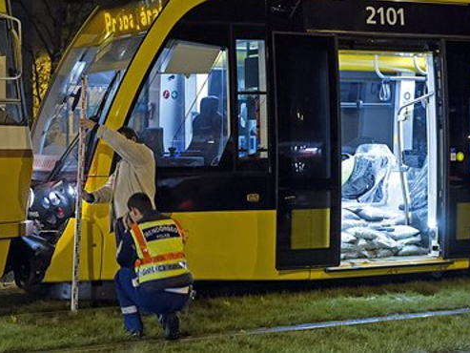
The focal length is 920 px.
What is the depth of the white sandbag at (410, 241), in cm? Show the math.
Opposite edges: (398, 243), (421, 238)
Physical span ≈ 27.1 cm
Apparent span = √((421 - 398)² + (243 - 238)²) = 24 px
Distance = focal length × physical span / apparent span = 920 × 27.1 / 24 = 1038.8 cm
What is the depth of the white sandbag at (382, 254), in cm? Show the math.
Opposite edges: (369, 254), (394, 252)
Physical span ≈ 27.2 cm
Apparent span = √((394 - 369)² + (254 - 252)²) = 25 px
Distance = focal length × physical span / apparent span = 920 × 27.2 / 25 = 1001.0 cm
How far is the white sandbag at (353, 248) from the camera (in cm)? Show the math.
Opposite edges: (341, 245), (367, 245)
Physical span ≈ 28.8 cm
Apparent span = 367 - 341 = 26 px
Distance = focal length × physical span / apparent span = 920 × 28.8 / 26 = 1019.1 cm
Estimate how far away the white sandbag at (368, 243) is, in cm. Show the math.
Opposite edges: (356, 243), (377, 247)
Physical span ≈ 23.8 cm
Apparent span = √((377 - 356)² + (247 - 243)²) = 21 px
Distance = focal length × physical span / apparent span = 920 × 23.8 / 21 = 1042.7 cm
